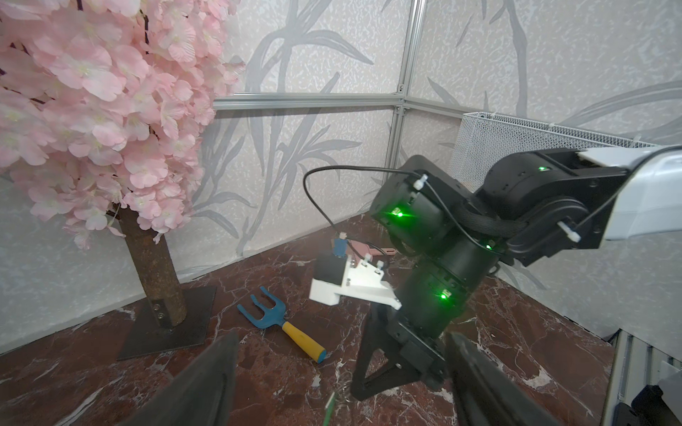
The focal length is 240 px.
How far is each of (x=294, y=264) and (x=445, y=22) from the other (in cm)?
79.1

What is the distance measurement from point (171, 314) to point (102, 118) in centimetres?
39.0

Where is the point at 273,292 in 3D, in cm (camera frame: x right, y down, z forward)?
(-16.1, 18.3, 58.0)

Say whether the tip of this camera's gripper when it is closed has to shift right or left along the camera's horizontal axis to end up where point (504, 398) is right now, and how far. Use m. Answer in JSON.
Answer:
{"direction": "right", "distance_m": 0.043}

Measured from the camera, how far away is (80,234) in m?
0.318

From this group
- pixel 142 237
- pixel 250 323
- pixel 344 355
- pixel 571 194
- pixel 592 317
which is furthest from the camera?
pixel 592 317

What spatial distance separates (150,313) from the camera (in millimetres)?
502

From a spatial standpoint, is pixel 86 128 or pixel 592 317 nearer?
pixel 86 128

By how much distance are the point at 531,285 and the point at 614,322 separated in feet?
0.538

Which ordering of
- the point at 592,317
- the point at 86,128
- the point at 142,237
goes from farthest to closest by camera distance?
the point at 592,317, the point at 142,237, the point at 86,128

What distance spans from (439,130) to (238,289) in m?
0.748

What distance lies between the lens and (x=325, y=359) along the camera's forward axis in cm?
45.7

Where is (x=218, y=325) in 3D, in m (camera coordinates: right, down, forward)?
(-0.252, 0.222, 0.497)

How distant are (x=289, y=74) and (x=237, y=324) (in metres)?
0.557

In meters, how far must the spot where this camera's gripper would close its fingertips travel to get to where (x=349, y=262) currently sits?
0.160

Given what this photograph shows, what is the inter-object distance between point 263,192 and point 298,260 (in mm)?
206

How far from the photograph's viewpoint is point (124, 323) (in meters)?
0.484

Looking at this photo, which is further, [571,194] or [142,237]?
[142,237]

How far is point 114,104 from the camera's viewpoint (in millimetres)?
209

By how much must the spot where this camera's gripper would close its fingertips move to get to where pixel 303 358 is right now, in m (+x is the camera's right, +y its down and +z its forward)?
(-0.068, 0.211, 0.360)

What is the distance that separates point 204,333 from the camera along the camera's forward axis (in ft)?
1.562

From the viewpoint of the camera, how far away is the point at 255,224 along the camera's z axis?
699 millimetres

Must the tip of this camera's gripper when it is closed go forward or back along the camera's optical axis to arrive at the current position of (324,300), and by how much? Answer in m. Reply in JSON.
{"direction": "forward", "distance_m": 0.144}

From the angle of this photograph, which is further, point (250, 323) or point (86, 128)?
point (250, 323)

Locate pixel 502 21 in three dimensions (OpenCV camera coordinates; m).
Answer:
(0.409, -0.449, 0.600)

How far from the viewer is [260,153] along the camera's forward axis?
0.631 metres

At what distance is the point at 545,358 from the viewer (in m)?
0.490
